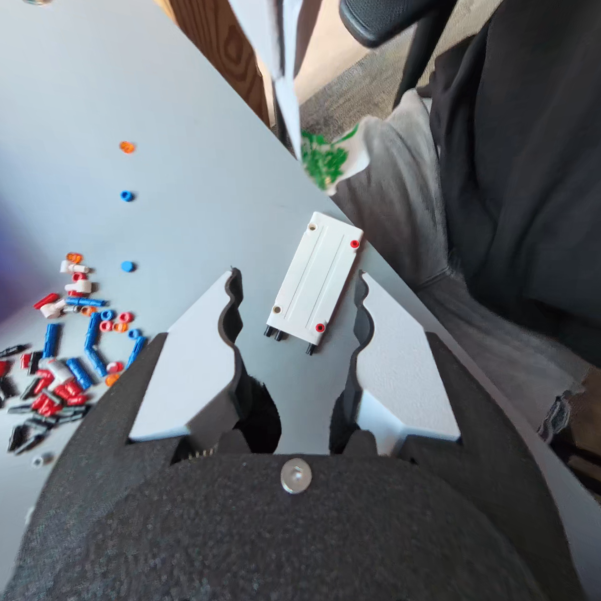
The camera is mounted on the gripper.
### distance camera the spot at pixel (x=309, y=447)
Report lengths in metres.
0.174 meters.

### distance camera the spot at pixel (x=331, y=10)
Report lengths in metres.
1.025 meters.

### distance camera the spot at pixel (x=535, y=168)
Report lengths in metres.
0.195 meters.

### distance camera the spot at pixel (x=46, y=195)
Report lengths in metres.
0.187 meters.

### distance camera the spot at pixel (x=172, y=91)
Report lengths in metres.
0.196 meters.

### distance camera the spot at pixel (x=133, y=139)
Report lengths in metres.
0.192 meters.

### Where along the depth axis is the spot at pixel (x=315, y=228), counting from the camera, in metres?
0.183 meters.

